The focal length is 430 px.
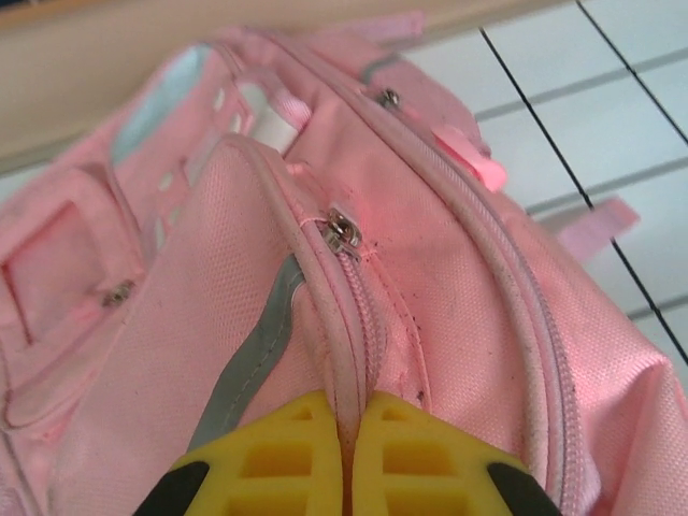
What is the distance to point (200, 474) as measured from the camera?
61 millimetres

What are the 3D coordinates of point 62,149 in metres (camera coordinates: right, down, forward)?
(-0.270, -0.107, 0.408)

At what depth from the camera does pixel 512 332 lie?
111 mm

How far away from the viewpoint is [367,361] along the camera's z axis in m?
0.088

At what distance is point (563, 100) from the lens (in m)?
0.372

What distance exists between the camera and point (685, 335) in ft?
0.947

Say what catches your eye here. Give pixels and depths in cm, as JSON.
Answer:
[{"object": "student bag", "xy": [462, 291], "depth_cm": 12.1}]

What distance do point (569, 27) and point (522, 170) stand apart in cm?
17.2

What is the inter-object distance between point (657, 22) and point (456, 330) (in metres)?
0.452

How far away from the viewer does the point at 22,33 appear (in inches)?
13.19

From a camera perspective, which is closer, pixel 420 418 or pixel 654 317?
pixel 420 418

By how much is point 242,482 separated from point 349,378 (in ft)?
0.099

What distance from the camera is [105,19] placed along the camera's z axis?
0.343 m

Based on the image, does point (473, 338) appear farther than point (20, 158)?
No

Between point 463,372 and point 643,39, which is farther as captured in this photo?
point 643,39

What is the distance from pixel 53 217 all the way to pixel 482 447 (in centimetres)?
37.7

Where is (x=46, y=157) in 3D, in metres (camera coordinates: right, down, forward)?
(-0.285, -0.099, 0.407)

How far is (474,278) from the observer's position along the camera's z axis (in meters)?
0.120
